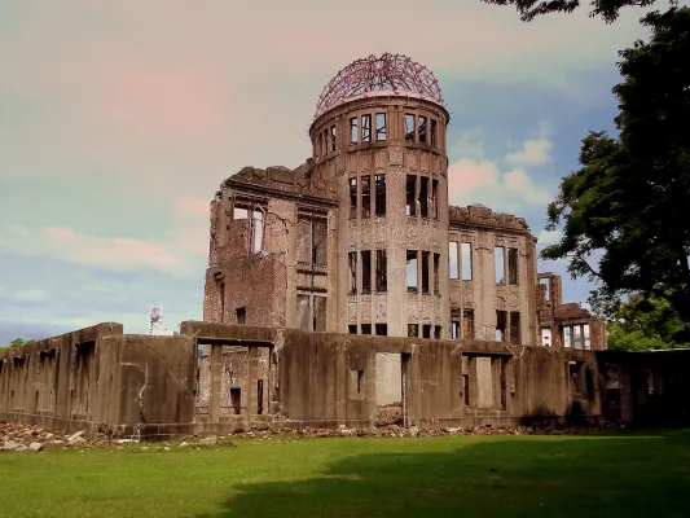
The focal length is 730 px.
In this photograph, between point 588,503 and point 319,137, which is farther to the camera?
point 319,137

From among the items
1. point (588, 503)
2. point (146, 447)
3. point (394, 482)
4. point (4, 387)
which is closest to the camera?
point (588, 503)

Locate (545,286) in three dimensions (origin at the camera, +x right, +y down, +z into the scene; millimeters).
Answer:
(11789, 1633, 42865)

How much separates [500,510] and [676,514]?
159 cm

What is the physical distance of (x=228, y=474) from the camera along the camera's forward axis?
954 centimetres

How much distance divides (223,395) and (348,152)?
38.1 ft

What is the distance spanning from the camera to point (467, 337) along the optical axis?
3309cm

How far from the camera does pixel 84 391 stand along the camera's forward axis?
17.5 m

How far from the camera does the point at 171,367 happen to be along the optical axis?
16066 millimetres

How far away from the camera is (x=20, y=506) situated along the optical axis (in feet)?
23.5

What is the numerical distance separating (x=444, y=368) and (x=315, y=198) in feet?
41.9

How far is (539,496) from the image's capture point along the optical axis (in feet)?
25.5

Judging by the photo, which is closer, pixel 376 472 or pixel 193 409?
pixel 376 472

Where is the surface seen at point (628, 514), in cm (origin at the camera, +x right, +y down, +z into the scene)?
(260, 235, 669)

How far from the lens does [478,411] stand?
68.0 ft

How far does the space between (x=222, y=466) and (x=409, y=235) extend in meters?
21.2

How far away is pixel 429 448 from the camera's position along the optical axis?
1414 centimetres

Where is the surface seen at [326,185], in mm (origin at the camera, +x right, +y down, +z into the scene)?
(-793, -3202, 31938)

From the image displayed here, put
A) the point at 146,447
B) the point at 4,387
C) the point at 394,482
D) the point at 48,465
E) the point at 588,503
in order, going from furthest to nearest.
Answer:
the point at 4,387 > the point at 146,447 > the point at 48,465 > the point at 394,482 > the point at 588,503

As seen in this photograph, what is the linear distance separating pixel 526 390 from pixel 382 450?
933cm

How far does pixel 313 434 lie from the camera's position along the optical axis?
1749 centimetres

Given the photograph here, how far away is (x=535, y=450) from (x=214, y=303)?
62.8 ft
